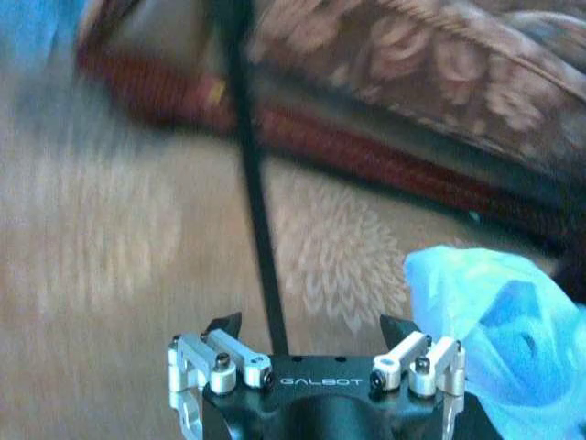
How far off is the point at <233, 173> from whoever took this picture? about 0.816 metres
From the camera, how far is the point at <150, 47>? about 0.688 metres
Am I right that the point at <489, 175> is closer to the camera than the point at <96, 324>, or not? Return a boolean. false
